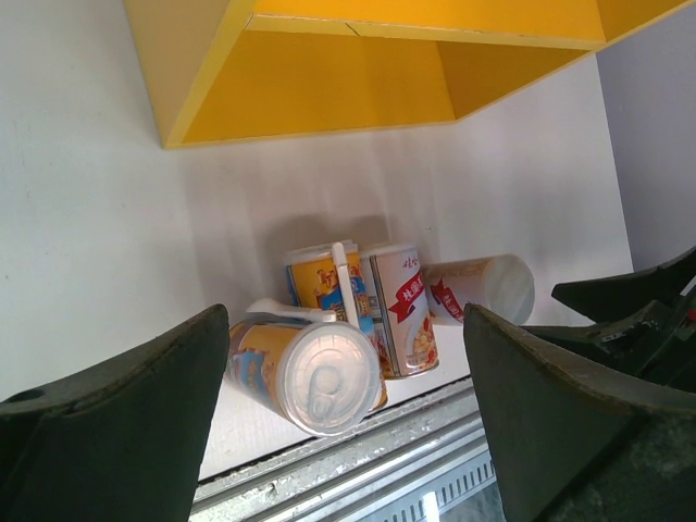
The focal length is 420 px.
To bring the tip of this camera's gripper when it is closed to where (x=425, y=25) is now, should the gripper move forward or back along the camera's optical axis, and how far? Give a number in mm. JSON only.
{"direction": "forward", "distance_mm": 95}

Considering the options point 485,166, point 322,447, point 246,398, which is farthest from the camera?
point 485,166

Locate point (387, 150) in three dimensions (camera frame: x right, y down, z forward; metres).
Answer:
(0.040, -0.122, 0.466)

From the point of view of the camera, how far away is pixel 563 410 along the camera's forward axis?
77 mm

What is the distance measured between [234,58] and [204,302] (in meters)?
0.218

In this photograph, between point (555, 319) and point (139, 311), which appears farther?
point (555, 319)

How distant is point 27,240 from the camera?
29.2 centimetres

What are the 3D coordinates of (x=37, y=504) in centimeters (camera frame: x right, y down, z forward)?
(-4.7, 3.7, 6.4)

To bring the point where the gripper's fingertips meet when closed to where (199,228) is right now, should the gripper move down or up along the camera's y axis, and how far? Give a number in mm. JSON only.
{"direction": "up", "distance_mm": 46}

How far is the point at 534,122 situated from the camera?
613mm

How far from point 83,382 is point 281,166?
13.19 inches

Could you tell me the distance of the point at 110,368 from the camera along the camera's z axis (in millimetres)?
91

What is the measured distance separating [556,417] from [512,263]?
31.3 cm

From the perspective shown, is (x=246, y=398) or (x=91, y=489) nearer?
(x=91, y=489)

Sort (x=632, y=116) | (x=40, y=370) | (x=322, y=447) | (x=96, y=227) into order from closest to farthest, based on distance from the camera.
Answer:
(x=40, y=370), (x=96, y=227), (x=322, y=447), (x=632, y=116)

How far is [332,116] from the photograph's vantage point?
423 millimetres

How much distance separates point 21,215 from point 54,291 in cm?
5.7

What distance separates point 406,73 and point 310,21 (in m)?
0.301

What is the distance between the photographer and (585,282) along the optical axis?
0.362 meters

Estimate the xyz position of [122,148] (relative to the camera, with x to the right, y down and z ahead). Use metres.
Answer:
(-0.179, -0.089, 0.329)

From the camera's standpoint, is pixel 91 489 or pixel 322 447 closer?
pixel 91 489

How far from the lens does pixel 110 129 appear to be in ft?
1.067

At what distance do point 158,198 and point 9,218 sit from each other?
0.097m

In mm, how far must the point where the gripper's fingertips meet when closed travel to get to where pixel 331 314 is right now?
101

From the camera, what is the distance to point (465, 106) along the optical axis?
0.495m

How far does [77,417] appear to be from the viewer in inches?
2.68

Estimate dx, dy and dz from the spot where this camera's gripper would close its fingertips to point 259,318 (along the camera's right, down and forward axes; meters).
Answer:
(-0.072, 0.027, 0.193)
